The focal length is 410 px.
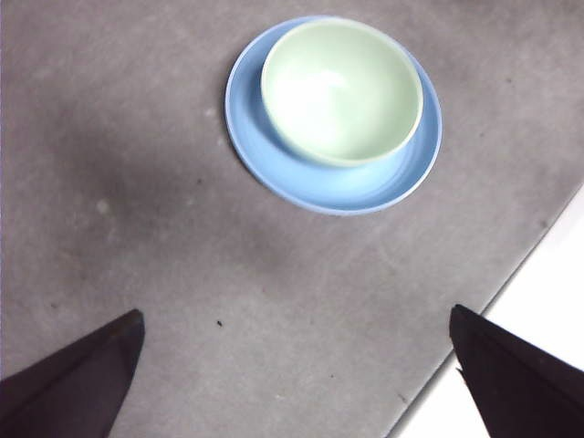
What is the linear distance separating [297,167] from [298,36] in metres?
0.111

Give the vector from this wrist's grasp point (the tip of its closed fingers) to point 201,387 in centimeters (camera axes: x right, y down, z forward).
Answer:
(-7.5, 9.7, 19.1)

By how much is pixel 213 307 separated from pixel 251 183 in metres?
0.112

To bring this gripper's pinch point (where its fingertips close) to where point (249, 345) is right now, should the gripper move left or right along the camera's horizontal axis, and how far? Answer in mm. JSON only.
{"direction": "left", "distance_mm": 40}

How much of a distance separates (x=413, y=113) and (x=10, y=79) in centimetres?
35.0

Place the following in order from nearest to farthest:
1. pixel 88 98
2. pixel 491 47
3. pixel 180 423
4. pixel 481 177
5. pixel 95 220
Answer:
pixel 180 423, pixel 95 220, pixel 88 98, pixel 481 177, pixel 491 47

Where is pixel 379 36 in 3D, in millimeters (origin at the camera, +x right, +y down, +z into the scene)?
(70, -161, 365)

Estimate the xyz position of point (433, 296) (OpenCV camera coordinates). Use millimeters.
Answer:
(119, 67, 366)

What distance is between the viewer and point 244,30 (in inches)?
16.40

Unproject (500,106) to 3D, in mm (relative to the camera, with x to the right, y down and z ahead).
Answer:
(212, -120, 439)

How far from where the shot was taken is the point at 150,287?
329 mm

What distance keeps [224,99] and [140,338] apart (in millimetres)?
308

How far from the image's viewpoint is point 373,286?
35.9cm

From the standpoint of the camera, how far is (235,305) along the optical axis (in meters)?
0.335

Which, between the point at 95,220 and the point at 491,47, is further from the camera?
the point at 491,47

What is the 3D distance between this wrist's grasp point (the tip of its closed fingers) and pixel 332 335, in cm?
22.9

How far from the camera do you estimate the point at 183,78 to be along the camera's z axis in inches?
15.32

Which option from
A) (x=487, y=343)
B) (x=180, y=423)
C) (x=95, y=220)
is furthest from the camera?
(x=95, y=220)

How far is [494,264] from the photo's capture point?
0.384m

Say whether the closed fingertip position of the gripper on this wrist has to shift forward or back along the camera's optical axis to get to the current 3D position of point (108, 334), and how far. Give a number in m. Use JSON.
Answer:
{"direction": "back", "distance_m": 0.018}

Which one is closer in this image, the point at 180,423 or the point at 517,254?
the point at 180,423

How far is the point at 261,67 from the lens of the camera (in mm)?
395

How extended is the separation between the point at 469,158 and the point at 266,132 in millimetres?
203

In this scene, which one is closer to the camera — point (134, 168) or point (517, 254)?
point (134, 168)

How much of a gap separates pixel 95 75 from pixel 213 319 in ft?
0.799

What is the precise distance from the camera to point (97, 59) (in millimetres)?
380

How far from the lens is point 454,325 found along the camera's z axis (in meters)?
0.117
